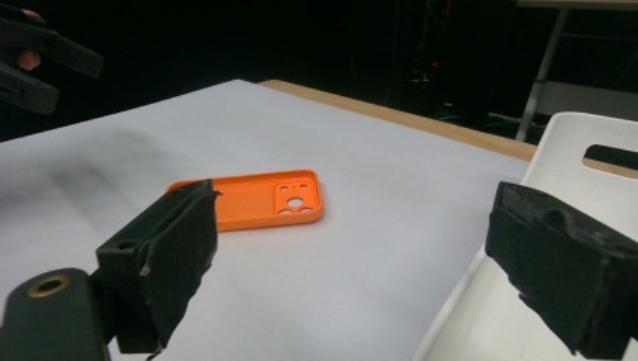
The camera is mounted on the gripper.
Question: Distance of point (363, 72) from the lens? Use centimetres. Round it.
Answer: I'd say 161 centimetres.

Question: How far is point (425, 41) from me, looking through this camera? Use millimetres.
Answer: 1866 millimetres or so.

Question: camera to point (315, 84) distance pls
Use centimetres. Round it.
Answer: Roughly 169 centimetres.

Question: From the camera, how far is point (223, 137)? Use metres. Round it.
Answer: Maybe 0.45 metres.

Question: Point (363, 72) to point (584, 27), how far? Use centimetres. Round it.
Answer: 96 centimetres

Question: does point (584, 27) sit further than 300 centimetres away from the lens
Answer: no

